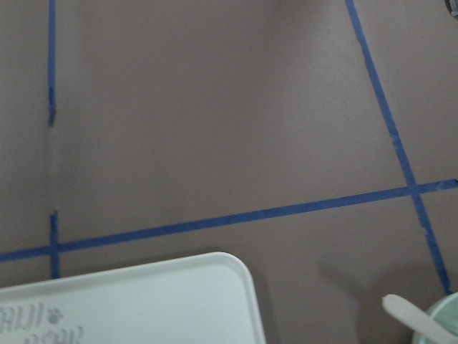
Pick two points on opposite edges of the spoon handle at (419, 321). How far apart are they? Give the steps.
Physical span ≈ 1.6 cm
Edge pixels: (414, 330), (425, 313)
Span in the image = sqrt((425 - 414)^2 + (330 - 313)^2) = 20 px
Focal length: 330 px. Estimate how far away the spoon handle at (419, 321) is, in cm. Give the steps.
Depth = focal length * physical span / span in the image = 330 * 1.6 / 20 = 26.4 cm
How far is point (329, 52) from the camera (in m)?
0.412
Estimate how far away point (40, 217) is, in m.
0.378
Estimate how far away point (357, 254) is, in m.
0.344
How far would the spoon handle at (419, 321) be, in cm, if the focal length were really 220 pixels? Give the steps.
Depth = focal length * physical span / span in the image = 220 * 1.6 / 20 = 17.6 cm
